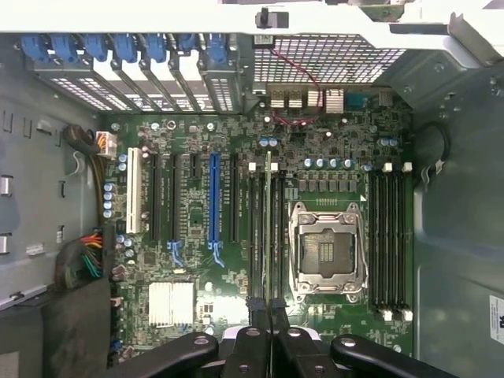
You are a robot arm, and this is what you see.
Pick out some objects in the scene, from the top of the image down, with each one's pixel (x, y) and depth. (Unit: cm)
blue plastic clip: [187, 42]; 20.6 cm
blue plastic clip: [94, 44]; 20.3 cm
blue plastic clip: [155, 44]; 20.3 cm
blue plastic clip: [33, 46]; 20.3 cm
blue plastic clip: [124, 46]; 20.3 cm
blue plastic clip: [64, 46]; 20.4 cm
blue plastic clip: [216, 51]; 20.5 cm
red wire: [297, 66]; 24.6 cm
white expansion slot: [134, 172]; 31.1 cm
black RAM slot: [194, 172]; 32.1 cm
black RAM slot: [156, 177]; 31.7 cm
black RAM slot: [174, 185]; 31.9 cm
black RAM slot: [234, 205]; 32.0 cm
green motherboard: [202, 207]; 32.2 cm
black RAM slot: [280, 215]; 32.1 cm
blue expansion slot: [214, 243]; 31.2 cm
blue plastic clip: [174, 246]; 30.8 cm
black RAM slot: [402, 246]; 32.0 cm
black RAM slot: [374, 274]; 31.8 cm
black RAM slot: [253, 275]; 31.9 cm

